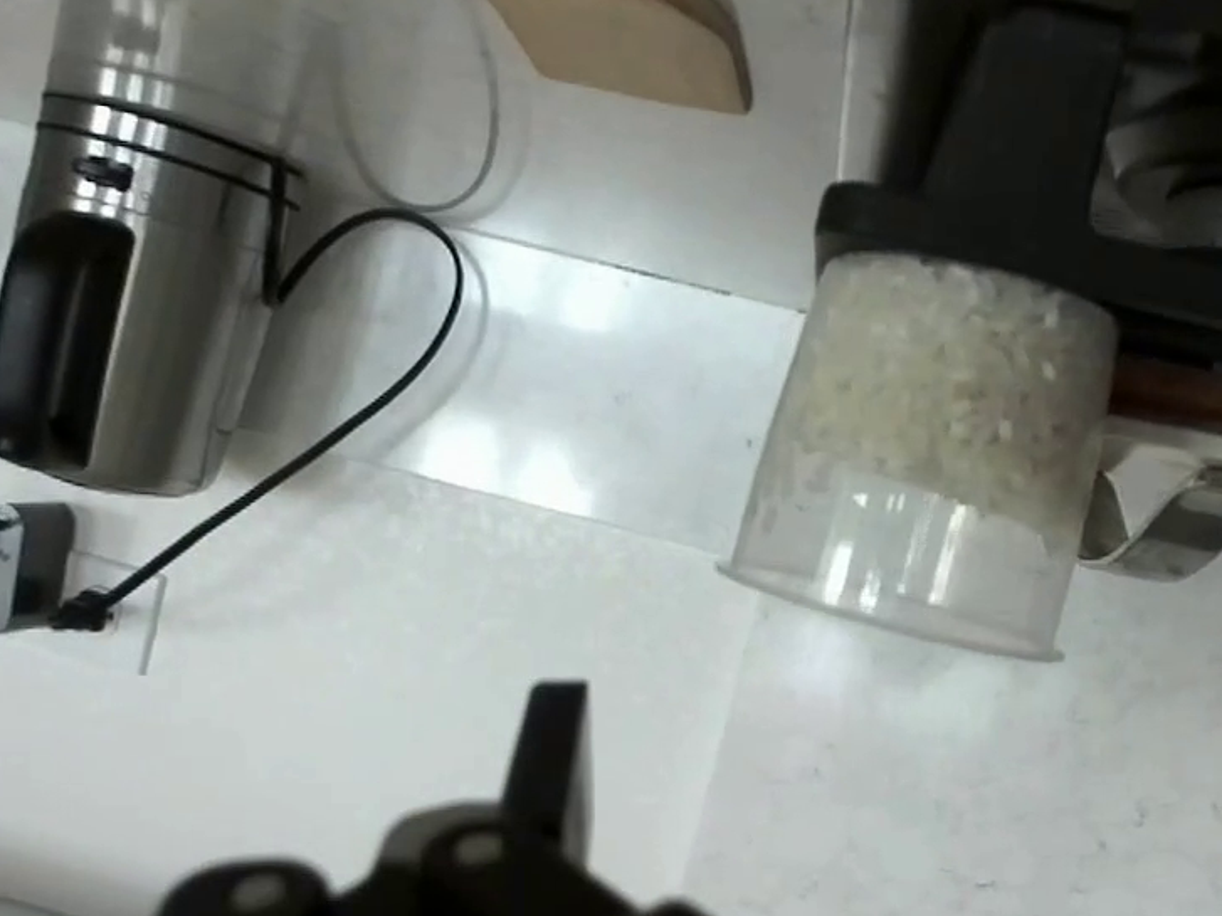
I need the width of the translucent cup at pixel (933, 449).
1: 20 inches 2: 2 inches 3: 10 inches 4: 5 inches
Answer: 2
